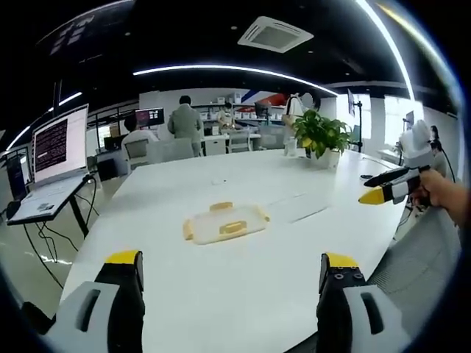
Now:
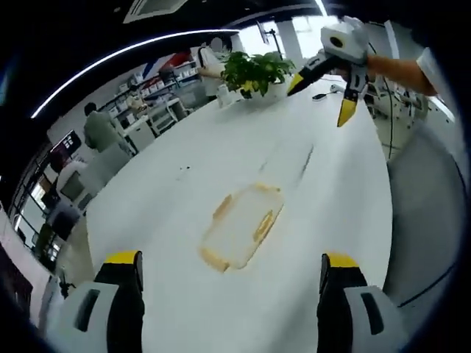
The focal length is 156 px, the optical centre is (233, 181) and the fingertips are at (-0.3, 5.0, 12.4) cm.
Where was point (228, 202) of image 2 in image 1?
[227, 206]
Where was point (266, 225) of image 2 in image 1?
[235, 229]
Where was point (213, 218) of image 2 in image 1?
[210, 209]
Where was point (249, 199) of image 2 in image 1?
[243, 213]
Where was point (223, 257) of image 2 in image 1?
[193, 231]
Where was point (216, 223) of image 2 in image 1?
[210, 214]
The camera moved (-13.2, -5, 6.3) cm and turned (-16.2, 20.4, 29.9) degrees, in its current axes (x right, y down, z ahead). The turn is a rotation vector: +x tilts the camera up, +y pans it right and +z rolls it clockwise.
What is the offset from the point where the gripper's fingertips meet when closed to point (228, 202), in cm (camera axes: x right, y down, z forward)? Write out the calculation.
In image 1: (227, 206)
Lens distortion: small
Without the rotation = (227, 206) rotated by (16.2, -20.4, -29.9) degrees = (174, 178)
Shift in x = 174 - 228 = -54 px
Pixels from centre = 174 - 233 = -59 px
Depth = (focal length × move right - pixels from centre × move ahead) / shift = (156 × (-13.2) - (-59) × 6.3) / (-54) = (-2059.2 - (-371.7)) / (-54) = -1687.5 / (-54) = 31.2 cm
Right of the camera = (x - centre x) × depth / focal length = (228 - 233) × 31.2 / 156 = -1.0 cm
Down from the camera = (y - centre y) × depth / focal length = (202 - 181) × 31.2 / 156 = 4.2 cm
From the fingertips = (right, down, depth) - fingertips = (-1.0, 4.2, 31.2) - (-0.3, 5.0, 12.4) = (-0.7, -0.8, 18.8) cm
Between the fingers? no
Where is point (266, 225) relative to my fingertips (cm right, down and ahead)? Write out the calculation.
In image 1: (235, 229)
Lens distortion: small
Without the rotation = (235, 229) rotated by (16.2, -20.4, -29.9) degrees = (194, 193)
Shift in x = 194 - 266 = -72 px
Pixels from centre = 194 - 233 = -39 px
Depth = (focal length × move right - pixels from centre × move ahead) / shift = (156 × (-13.2) - (-39) × 6.3) / (-72) = (-2059.2 - (-245.7)) / (-72) = -1813.5 / (-72) = 25.2 cm
Right of the camera ≈ 5.4 cm
Down from the camera ≈ 7.3 cm
From the fingertips = (right, down, depth) - fingertips = (5.4, 7.3, 25.2) - (-0.3, 5.0, 12.4) = (5.7, 2.3, 12.8) cm
Between the fingers? no
